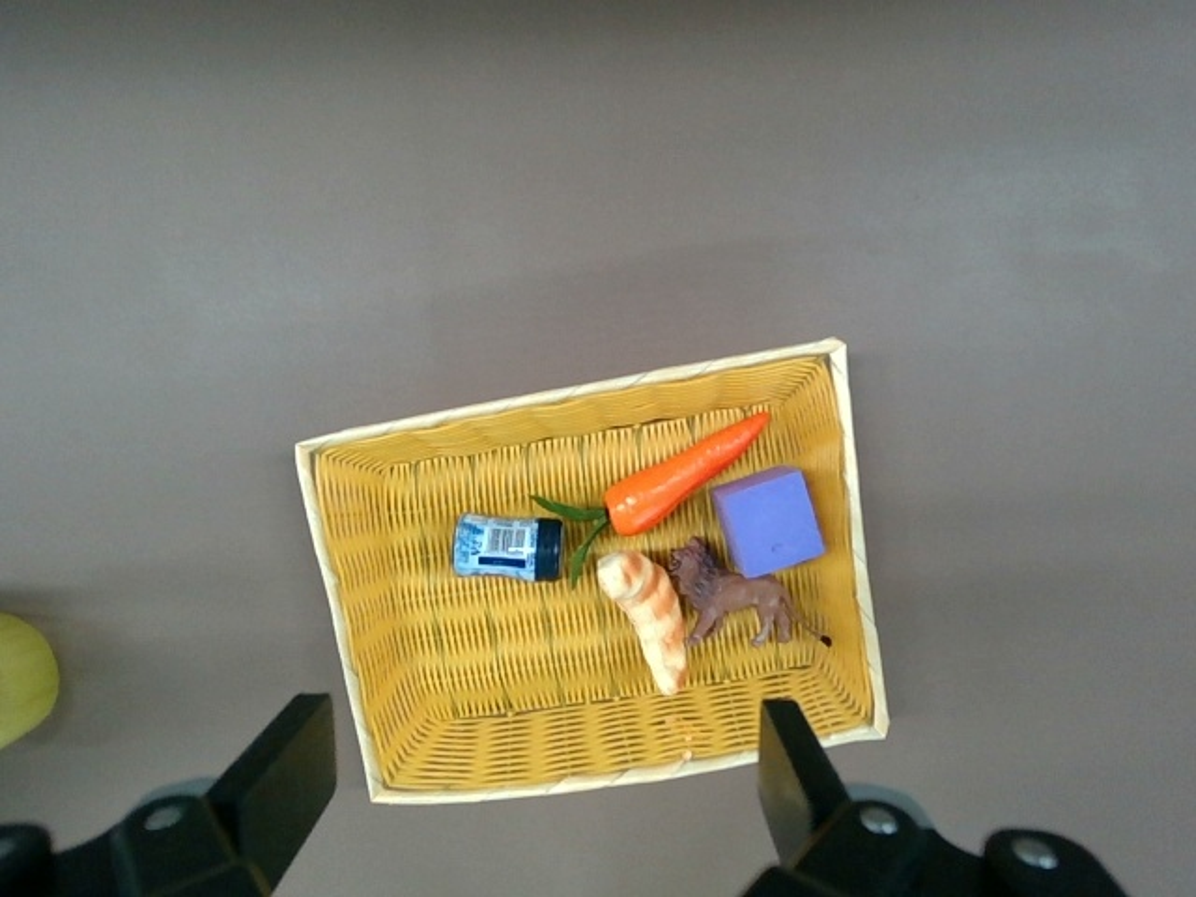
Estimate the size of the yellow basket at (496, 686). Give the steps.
Actual span ≈ 38.2 cm
Edges: (337, 637), (862, 536)
Span in the image = sqrt((862 - 337)^2 + (637 - 536)^2) = 535 px
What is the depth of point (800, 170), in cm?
54.5
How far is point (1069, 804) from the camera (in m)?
0.585
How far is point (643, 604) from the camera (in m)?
0.521
